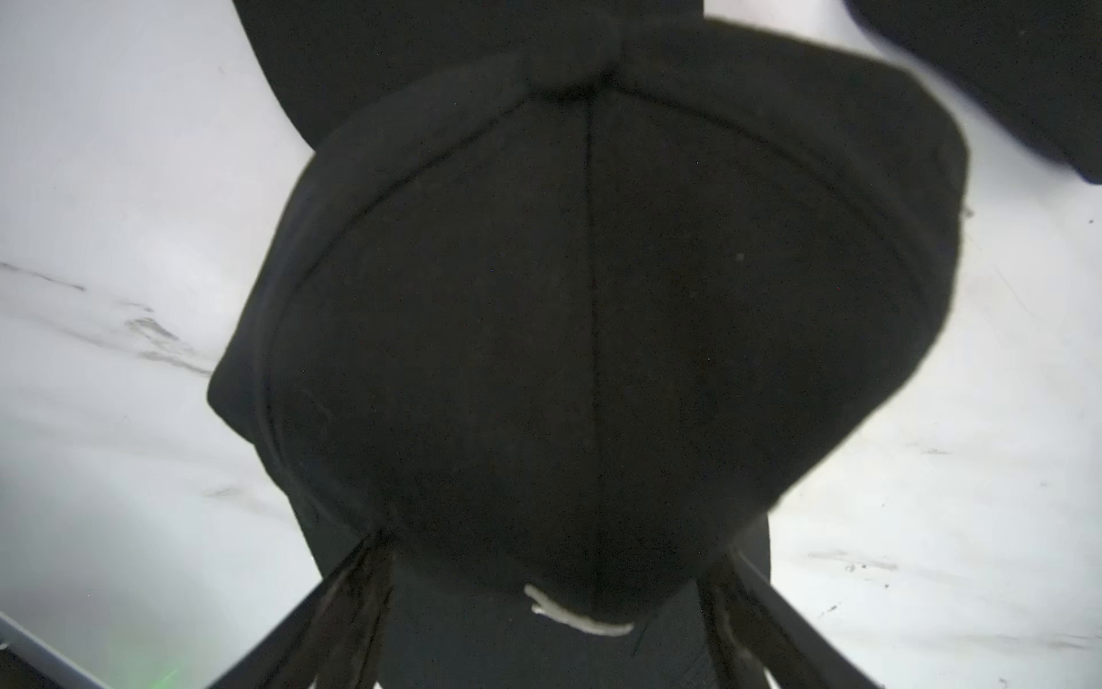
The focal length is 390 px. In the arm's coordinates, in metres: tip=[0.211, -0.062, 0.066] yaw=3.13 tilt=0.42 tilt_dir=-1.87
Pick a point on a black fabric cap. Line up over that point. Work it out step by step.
Black fabric cap: at (1004, 53)
Where the gripper would land: (528, 462)
Offset right in the picture ≈ 0.162 m
Offset up in the picture ≈ 0.136 m
Picture right, in the arm's axes = (cos(yaw), sin(yaw)) = (cos(3.13), sin(3.13)) = (-1.000, 0.012)
Picture up, in the arm's axes = (-sin(yaw), cos(yaw)) = (-0.012, -1.000)
Move = offset right · picture right + offset up · picture up = 0.162 · (-1.000, 0.012) + 0.136 · (-0.012, -1.000) = (-0.164, -0.134) m
Goal = tip + move = (0.211, -0.062) + (-0.164, -0.134) = (0.047, -0.196) m
Distance to move = √((-0.164)² + (-0.134)²) = 0.212 m
Lined up already (within 0.02 m)? 0.212 ≥ 0.02, so no
